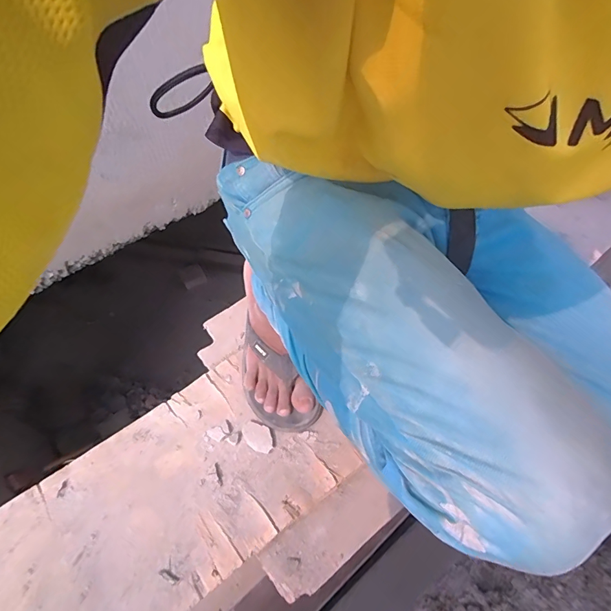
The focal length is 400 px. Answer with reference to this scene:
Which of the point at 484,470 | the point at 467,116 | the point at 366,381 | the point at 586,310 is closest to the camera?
the point at 467,116

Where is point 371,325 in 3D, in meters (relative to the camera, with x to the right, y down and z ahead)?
(0.044, 0.014, 0.268)

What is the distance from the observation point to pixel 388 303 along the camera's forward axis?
0.266 meters

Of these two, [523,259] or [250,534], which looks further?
[250,534]

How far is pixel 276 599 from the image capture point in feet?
5.398

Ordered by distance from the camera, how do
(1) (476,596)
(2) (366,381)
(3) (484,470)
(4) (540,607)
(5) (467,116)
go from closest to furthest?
1. (5) (467,116)
2. (3) (484,470)
3. (2) (366,381)
4. (4) (540,607)
5. (1) (476,596)

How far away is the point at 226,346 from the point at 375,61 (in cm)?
52.9

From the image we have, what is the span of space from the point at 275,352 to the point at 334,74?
1.388 feet

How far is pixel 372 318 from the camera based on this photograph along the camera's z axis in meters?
0.269

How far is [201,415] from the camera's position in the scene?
1.925 feet

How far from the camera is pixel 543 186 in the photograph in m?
0.211

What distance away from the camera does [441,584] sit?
637 mm

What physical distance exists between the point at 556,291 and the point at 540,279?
0.055 ft

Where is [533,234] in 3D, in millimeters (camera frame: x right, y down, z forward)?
(214, -66, 379)

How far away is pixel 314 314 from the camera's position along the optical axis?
1.003 ft

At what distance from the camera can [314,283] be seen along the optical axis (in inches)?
11.92

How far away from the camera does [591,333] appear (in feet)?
1.151

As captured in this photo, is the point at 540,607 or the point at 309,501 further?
the point at 309,501

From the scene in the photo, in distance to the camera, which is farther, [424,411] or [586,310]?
[586,310]

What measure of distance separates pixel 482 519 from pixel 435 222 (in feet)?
0.791

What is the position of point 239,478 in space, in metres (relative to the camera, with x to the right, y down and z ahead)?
(-0.088, 0.233, 0.543)
